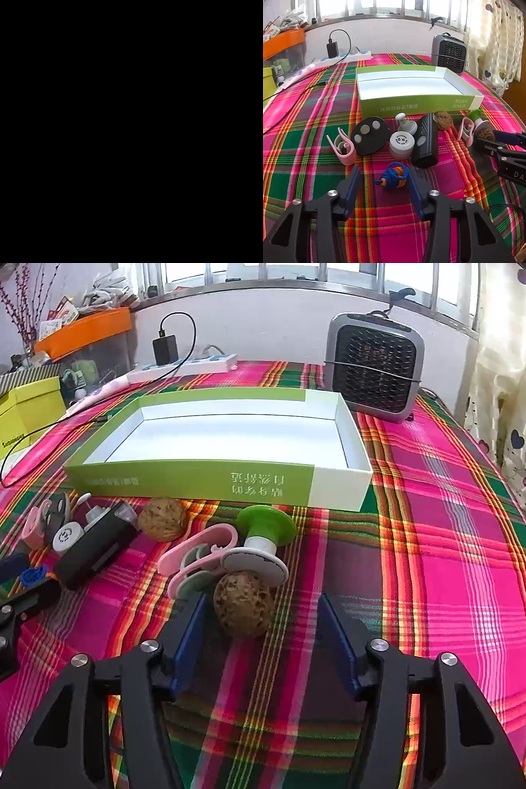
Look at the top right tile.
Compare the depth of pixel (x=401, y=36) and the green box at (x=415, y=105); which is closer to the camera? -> The green box at (x=415, y=105) is closer.
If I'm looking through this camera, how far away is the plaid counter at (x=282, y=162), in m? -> It's roughly 0.115 m from the lens.
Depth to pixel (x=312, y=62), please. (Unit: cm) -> Depth: 37.0 cm.
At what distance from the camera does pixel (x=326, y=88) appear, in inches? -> About 9.7 in.
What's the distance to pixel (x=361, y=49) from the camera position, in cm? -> 51.8 cm or so.
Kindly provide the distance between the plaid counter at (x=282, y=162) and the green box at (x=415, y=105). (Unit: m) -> Close to 0.207 m.
